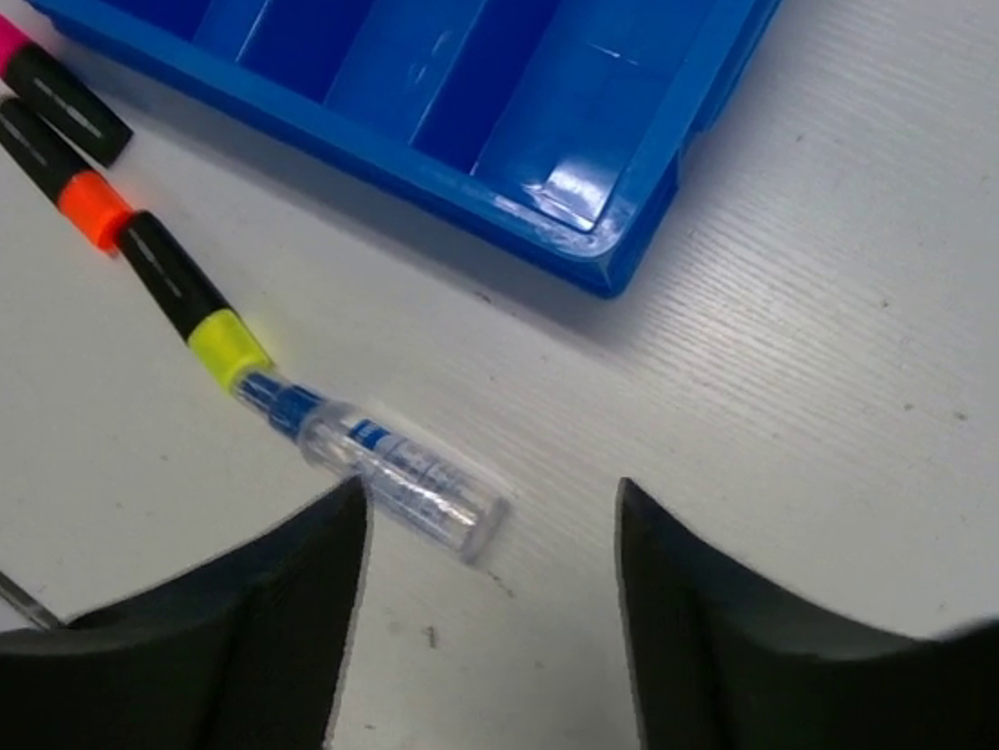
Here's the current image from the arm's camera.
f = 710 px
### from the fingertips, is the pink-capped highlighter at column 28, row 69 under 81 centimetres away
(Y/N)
Y

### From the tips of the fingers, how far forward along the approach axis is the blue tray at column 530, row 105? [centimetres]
about 21.7 centimetres

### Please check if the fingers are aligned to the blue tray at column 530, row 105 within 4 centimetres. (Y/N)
Y

